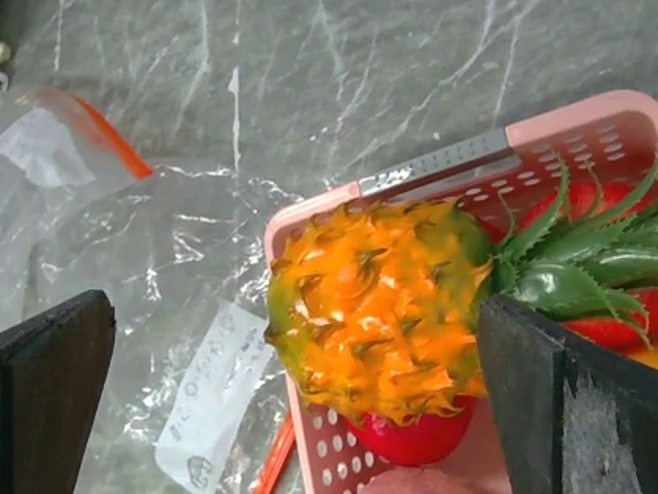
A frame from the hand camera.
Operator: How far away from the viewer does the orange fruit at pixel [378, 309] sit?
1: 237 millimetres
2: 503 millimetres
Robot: 1
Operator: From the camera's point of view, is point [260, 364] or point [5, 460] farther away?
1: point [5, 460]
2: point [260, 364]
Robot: 2
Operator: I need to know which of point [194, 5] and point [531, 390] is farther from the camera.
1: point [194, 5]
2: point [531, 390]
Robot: 1
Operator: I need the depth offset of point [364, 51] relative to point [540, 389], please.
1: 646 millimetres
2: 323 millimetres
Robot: 2
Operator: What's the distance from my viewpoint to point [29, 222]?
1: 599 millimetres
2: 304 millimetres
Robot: 1
